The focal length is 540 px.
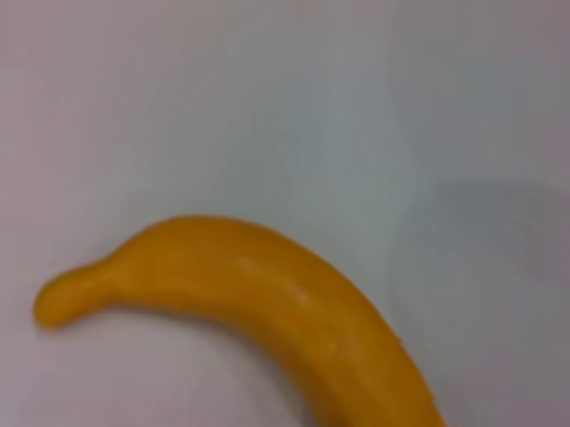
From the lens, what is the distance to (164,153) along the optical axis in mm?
230

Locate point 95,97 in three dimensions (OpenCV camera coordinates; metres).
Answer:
(-0.080, -0.049, 0.232)

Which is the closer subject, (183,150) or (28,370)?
(28,370)

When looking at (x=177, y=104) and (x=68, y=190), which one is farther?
(x=177, y=104)

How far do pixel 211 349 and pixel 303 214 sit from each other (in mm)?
71

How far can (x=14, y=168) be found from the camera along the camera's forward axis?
210 millimetres

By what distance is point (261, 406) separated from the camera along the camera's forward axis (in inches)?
7.78

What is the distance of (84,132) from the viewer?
0.224 metres

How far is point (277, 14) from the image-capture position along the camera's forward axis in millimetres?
282

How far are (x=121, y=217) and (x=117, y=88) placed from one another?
0.061 m

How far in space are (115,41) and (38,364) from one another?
0.143m

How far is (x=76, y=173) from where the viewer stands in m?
0.215

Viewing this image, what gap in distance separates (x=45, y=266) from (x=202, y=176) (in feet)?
0.231

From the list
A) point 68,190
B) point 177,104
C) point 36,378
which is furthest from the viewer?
point 177,104

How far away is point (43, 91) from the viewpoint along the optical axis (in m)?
0.226

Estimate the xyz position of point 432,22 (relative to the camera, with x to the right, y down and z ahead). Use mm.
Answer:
(84, -109, 314)

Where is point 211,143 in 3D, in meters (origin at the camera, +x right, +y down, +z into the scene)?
(-0.032, -0.031, 0.239)

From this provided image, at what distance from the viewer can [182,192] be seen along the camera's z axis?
0.737ft

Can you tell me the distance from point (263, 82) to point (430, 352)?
0.144 meters

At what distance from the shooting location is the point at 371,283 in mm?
233

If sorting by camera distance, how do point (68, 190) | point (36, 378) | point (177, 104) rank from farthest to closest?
1. point (177, 104)
2. point (68, 190)
3. point (36, 378)

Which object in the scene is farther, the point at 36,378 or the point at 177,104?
the point at 177,104

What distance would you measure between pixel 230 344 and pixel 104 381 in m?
0.045
